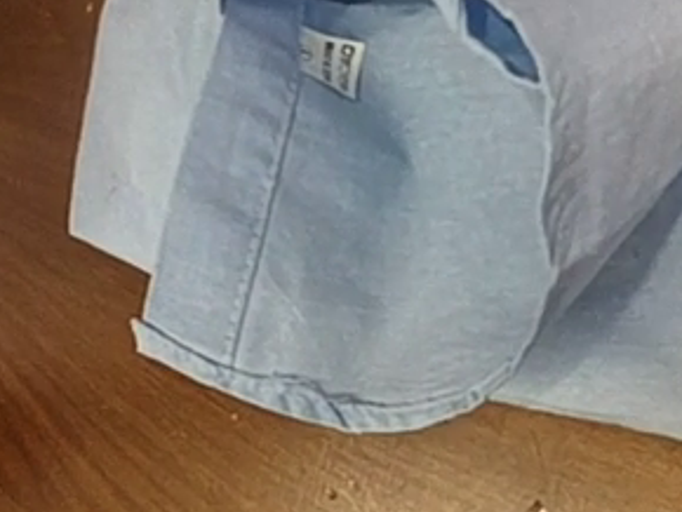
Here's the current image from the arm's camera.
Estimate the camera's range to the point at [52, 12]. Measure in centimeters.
It's 36 centimeters away.
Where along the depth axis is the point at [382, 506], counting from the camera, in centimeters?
Around 21 centimeters.
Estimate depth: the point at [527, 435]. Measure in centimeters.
I'd say 19 centimeters.
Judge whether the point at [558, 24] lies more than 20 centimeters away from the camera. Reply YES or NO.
NO
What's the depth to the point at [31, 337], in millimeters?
Roughly 336 millimeters.
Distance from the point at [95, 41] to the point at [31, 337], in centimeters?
That's roughly 13 centimeters.
